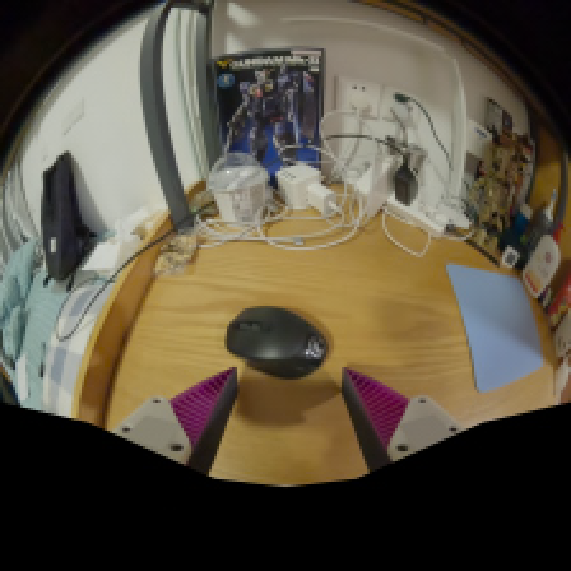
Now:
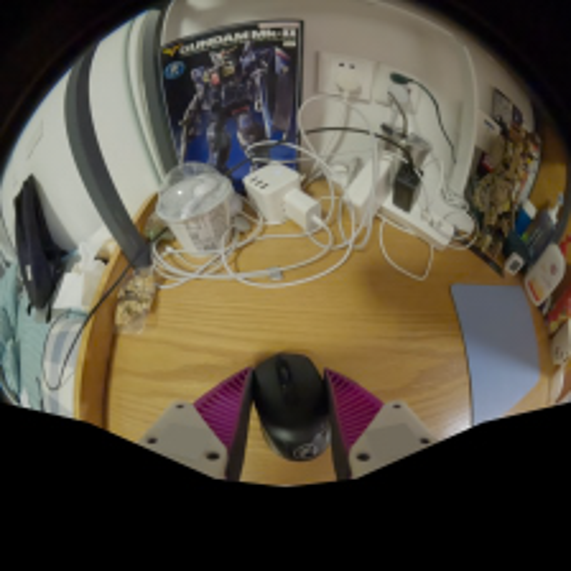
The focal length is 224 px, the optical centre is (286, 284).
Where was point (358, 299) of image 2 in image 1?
[363, 263]
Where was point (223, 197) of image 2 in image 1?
[261, 179]
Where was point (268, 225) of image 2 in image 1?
[294, 209]
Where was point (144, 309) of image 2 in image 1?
[184, 258]
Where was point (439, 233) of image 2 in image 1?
[435, 222]
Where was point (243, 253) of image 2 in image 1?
[272, 227]
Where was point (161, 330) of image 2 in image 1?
[198, 276]
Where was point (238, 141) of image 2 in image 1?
[273, 144]
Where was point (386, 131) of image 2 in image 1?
[389, 140]
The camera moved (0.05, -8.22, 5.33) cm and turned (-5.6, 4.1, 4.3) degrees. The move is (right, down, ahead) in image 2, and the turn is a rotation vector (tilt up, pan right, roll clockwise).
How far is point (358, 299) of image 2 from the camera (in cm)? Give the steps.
In image 1: (363, 263)
Lens distortion: small
With the camera's turn undone = (363, 263) rotated by (5.6, -4.1, -4.3) degrees = (344, 236)
Disparity in y = 236 - 299 = -63 px
Pixels from centre = 236 - 284 = -48 px
Depth = (focal length * move down - pixels from centre * move ahead) / disparity = (224 * (-8.22) - (-48) * 5.33) / (-63) = (-1841.28 - (-255.84)) / (-63) = -1585.44 / (-63) = 25.2 cm
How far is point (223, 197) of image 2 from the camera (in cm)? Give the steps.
In image 1: (261, 179)
Lens distortion: too large to triangulate
Depth ~ 23.1 cm
